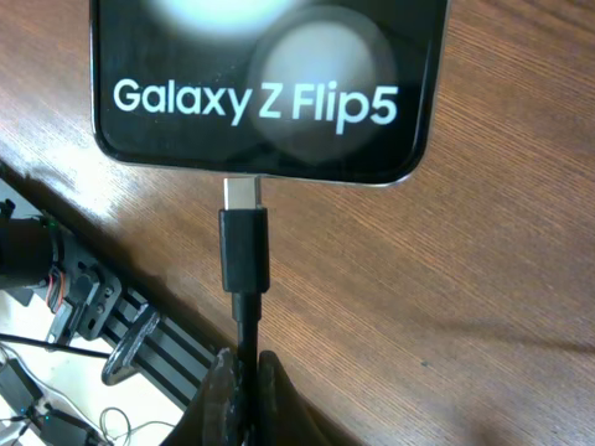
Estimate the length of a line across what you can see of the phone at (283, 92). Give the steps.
True size: about 6.7 cm
Edges: (93, 92), (434, 92)
Size in pixels = 434 - 93 = 341 px
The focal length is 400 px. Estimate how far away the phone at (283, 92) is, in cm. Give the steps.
Depth = focal length * true size / size in pixels = 400 * 6.7 / 341 = 7.9 cm
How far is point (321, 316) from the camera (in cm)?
31.8
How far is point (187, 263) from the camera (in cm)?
36.0
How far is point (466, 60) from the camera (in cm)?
28.3
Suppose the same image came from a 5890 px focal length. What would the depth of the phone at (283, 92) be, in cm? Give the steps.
Depth = focal length * true size / size in pixels = 5890 * 6.7 / 341 = 115.7 cm
